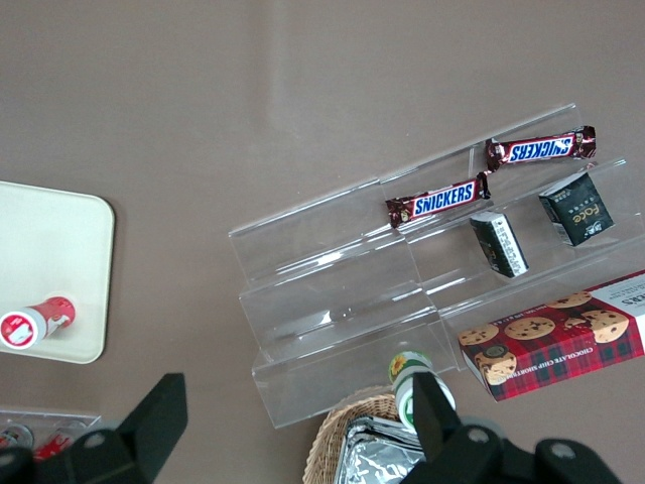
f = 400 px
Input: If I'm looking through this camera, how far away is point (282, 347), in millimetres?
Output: 556 mm or so.
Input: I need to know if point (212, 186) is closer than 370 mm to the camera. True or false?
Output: False
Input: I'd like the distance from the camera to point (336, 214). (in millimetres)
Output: 570 mm, roughly.
